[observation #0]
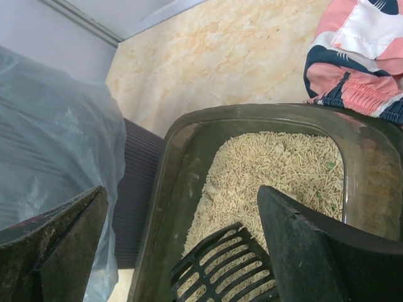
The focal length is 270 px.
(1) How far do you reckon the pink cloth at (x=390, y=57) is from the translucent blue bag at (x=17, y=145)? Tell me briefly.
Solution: About 35.1 cm, straight-line.
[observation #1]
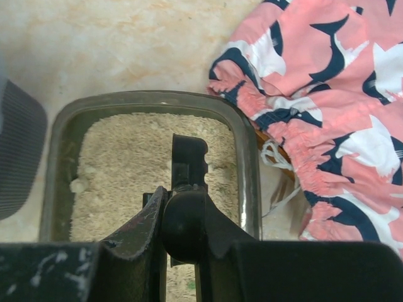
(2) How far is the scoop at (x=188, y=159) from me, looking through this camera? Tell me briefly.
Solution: About 20.3 cm.
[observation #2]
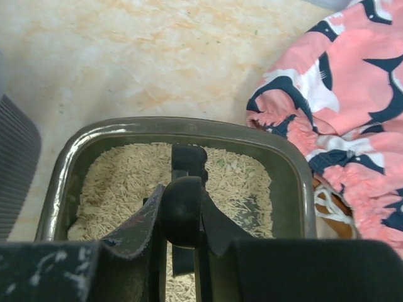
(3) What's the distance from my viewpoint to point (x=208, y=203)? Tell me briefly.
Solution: I'd say 11.5 cm.
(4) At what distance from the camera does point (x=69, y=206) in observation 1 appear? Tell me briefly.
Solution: I'd say 34.6 cm.
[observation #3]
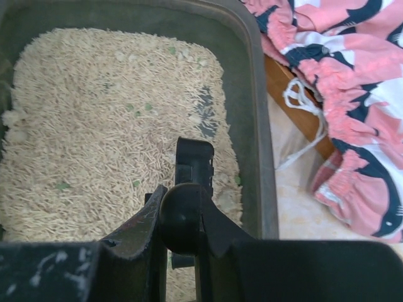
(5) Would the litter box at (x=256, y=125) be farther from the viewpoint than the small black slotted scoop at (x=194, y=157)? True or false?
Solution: true
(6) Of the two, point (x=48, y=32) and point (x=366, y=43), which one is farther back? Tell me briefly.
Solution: Point (x=366, y=43) is further.
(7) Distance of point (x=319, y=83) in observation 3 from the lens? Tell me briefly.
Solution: Its depth is about 29.0 cm.
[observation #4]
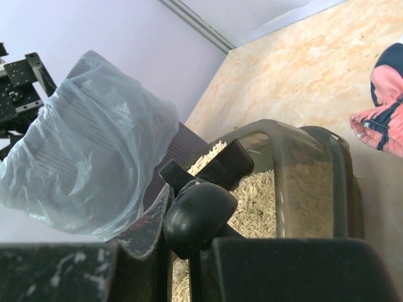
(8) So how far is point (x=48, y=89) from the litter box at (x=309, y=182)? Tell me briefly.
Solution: Estimated: 42.4 cm.
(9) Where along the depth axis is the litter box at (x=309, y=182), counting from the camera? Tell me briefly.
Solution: I'd say 20.2 cm.
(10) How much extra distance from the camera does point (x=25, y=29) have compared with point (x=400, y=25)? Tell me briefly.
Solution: Approximately 40.9 cm.
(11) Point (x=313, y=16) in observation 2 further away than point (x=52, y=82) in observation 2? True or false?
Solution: true
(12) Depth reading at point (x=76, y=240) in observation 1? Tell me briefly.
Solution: It's about 34.9 cm away.
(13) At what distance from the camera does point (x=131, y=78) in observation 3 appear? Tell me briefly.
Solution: Somewhere near 29.5 cm.
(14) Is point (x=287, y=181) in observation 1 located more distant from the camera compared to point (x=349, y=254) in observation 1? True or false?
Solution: true
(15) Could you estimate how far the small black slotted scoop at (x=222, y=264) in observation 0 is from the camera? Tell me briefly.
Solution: The small black slotted scoop at (x=222, y=264) in observation 0 sits about 29.3 cm away.
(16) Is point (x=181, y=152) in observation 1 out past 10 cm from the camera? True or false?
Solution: true
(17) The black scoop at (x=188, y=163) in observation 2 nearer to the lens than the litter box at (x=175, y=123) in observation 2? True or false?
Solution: true
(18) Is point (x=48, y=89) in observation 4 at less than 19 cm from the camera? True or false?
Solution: false
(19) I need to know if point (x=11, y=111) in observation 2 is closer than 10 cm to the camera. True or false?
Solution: false
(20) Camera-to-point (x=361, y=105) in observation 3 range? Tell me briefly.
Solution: It's roughly 30.6 cm from the lens.
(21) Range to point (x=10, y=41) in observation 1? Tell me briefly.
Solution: 43.2 cm, roughly.
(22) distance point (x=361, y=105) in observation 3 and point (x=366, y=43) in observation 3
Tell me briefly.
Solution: approx 7.3 cm
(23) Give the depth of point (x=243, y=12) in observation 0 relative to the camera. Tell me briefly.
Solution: It's 47.5 cm away.
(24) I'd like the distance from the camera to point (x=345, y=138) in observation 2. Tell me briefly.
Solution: Point (x=345, y=138) in observation 2 sits about 30.1 cm away.
